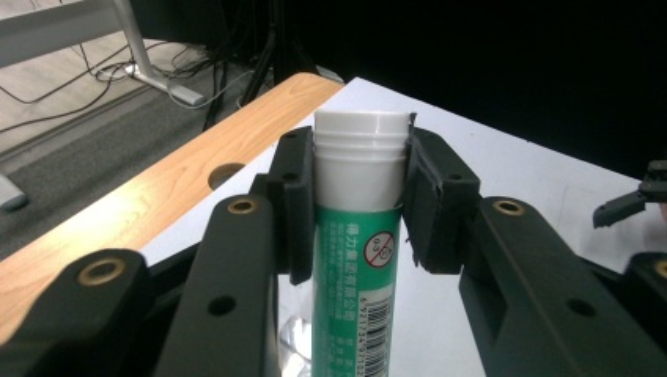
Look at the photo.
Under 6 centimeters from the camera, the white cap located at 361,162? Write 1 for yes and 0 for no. 0
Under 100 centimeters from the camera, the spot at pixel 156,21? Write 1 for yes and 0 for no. 0
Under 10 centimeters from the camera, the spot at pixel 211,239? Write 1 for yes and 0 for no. 1
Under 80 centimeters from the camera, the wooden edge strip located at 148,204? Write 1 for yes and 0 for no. 1
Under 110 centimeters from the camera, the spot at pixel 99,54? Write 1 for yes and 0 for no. 0
